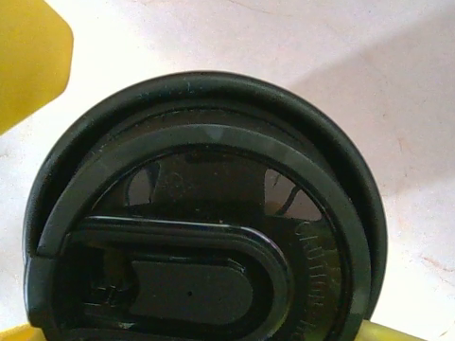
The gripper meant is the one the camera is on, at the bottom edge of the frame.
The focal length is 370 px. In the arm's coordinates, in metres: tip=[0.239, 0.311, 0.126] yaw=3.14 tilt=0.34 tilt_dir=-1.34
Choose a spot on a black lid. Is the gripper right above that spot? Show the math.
Black lid: at (201, 284)
Where the gripper would land: (204, 337)
Offset right in the picture ≈ 0.001 m
Offset up in the picture ≈ 0.019 m
Picture right, in the arm's axes = (cos(yaw), sin(yaw)) = (cos(3.14), sin(3.14)) = (-1.000, 0.002)
Picture up, in the arm's axes = (-sin(yaw), cos(yaw)) = (-0.002, -1.000)
Move = offset right * picture right + offset up * picture up = 0.001 * (-1.000, 0.002) + 0.019 * (-0.002, -1.000) = (-0.001, -0.019) m
New position = tip + move = (0.239, 0.311) + (-0.001, -0.019) = (0.238, 0.292) m
Length of the move = sqrt((-0.001)^2 + (-0.019)^2) = 0.019 m
Lined up (within 0.02 m)? 0.019 < 0.02, so yes
